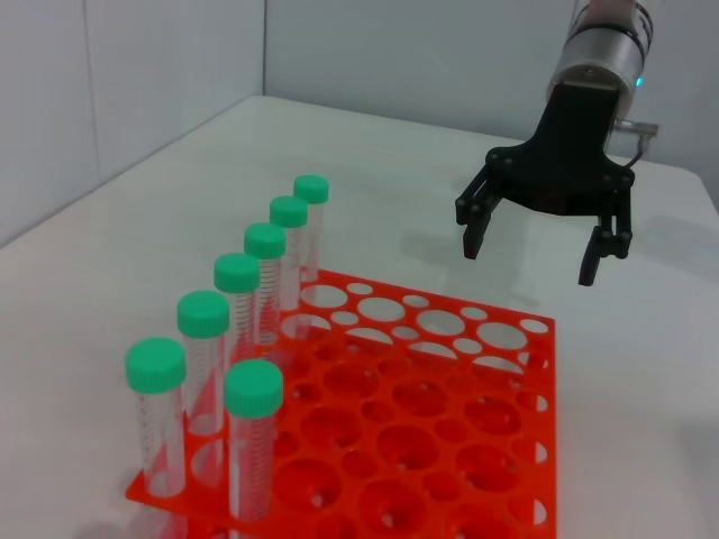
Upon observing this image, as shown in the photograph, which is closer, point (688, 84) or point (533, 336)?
point (533, 336)

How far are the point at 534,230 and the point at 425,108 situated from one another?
30.7 cm

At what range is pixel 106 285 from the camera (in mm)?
487

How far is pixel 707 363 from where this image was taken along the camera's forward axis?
0.490 meters

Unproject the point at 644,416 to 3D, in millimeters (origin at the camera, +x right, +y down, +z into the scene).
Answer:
(183, 90, 432)

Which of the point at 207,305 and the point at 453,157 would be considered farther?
the point at 453,157

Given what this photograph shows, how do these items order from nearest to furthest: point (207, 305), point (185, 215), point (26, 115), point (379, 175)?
point (207, 305) < point (26, 115) < point (185, 215) < point (379, 175)

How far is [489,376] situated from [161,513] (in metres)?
0.180

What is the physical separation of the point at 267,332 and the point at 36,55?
0.980 feet

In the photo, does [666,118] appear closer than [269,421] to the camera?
No

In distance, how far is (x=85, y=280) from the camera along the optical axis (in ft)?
1.613

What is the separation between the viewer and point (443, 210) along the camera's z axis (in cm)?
66.4

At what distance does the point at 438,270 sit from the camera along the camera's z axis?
561mm

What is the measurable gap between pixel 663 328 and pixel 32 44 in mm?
510

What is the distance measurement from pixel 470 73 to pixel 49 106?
0.512 meters

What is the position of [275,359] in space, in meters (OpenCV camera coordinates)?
(-0.041, 0.047, 0.365)

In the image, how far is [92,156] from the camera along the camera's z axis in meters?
0.599

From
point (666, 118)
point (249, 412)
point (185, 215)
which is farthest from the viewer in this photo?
point (666, 118)

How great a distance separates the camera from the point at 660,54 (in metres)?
0.803

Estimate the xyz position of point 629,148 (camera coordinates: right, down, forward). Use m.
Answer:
(0.360, -0.161, 0.895)

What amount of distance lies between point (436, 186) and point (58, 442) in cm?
46.3

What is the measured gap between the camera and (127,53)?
24.08 inches

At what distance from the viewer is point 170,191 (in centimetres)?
63.1
